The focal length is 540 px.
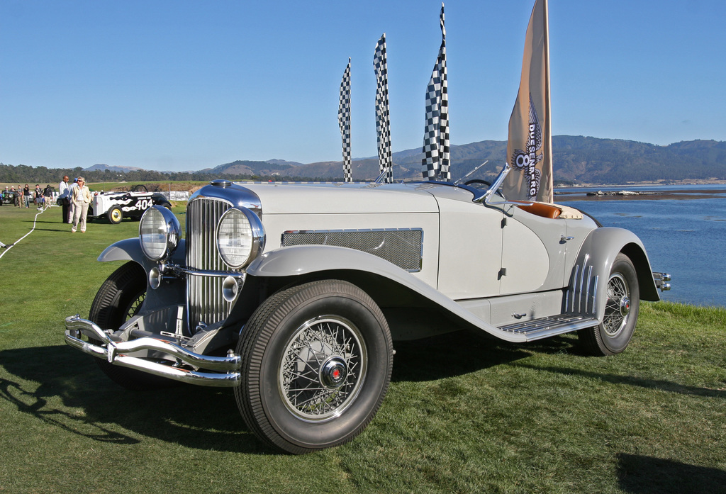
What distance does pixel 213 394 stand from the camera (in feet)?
11.7

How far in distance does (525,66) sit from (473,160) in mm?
4312

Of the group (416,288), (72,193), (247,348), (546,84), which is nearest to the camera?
(247,348)

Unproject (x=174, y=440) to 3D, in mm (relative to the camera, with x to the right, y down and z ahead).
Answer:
(-1002, 1030, 2855)

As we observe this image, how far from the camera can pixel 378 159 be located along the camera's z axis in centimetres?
570

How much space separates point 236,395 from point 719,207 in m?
42.5

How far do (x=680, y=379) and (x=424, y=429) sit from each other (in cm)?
213

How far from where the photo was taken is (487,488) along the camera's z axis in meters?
2.36

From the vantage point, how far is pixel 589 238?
4625 mm

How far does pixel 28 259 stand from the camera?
32.3 ft

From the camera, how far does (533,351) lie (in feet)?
15.4

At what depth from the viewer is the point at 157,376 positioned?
3604mm

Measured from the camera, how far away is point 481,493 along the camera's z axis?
2.32m

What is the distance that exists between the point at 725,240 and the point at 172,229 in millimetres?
18863

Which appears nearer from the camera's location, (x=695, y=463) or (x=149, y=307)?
(x=695, y=463)

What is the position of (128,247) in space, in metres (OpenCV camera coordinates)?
(-1.61, 0.00, 3.68)

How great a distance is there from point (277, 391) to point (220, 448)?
50 centimetres

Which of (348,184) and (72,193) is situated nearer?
(348,184)

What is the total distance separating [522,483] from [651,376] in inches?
81.5

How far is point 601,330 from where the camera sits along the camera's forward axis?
4418 millimetres

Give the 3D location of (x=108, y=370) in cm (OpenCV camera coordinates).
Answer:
(-166, 80, 350)

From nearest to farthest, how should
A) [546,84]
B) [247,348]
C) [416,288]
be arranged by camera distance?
1. [247,348]
2. [416,288]
3. [546,84]

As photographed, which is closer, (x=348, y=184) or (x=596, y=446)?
(x=596, y=446)
